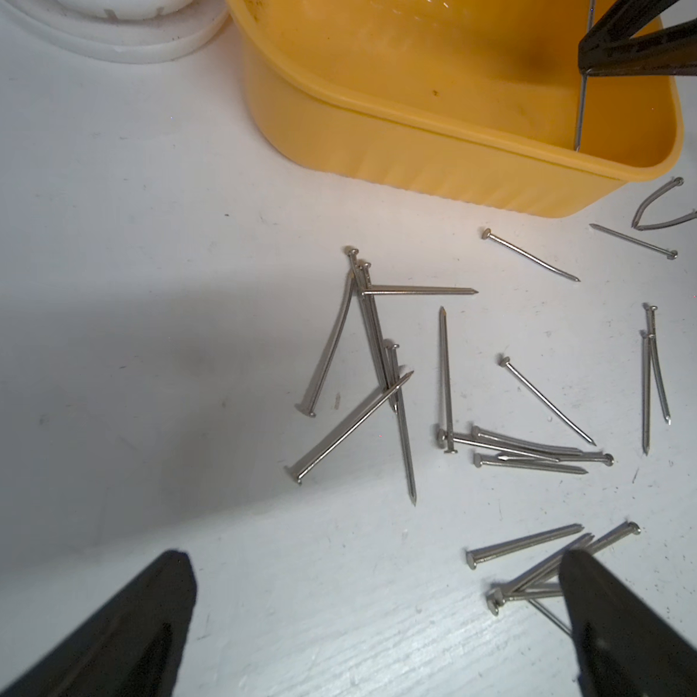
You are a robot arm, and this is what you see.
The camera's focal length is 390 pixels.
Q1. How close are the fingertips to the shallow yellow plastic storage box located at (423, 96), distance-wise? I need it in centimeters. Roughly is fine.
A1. 25 cm, roughly.

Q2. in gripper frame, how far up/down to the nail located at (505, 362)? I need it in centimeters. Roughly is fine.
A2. The up/down offset of the nail located at (505, 362) from the tool axis, in gripper coordinates, is 2 cm down.

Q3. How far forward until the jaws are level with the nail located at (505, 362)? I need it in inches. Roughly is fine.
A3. 5 in.

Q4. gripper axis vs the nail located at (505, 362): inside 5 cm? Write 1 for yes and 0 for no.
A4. 0

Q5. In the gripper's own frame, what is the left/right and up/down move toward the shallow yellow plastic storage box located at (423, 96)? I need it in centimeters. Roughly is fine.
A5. Go 3 cm to the right and 11 cm up.

